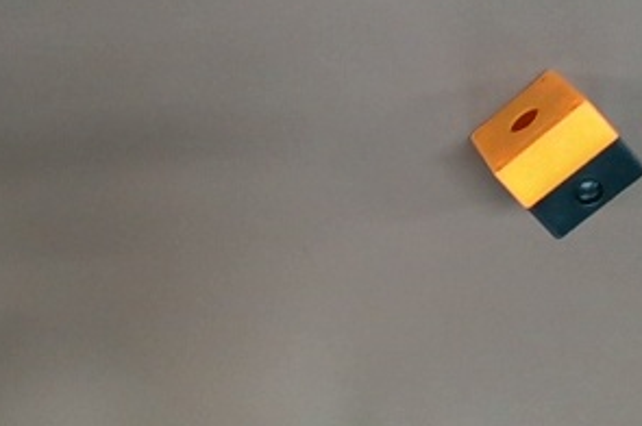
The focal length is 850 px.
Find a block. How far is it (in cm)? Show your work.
Position in the image: (551, 148)
Opposite edges: (511, 99), (599, 204)
Apparent size = sqrt((599 - 511)^2 + (204 - 99)^2) = 137 px
Physical size ≈ 9.0 cm
Distance from the camera = focal length * physical size / apparent size = 850 * 9.0 / 137 = 55.8 cm
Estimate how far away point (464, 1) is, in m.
0.558
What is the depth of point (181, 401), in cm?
68.1
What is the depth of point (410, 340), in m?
0.652
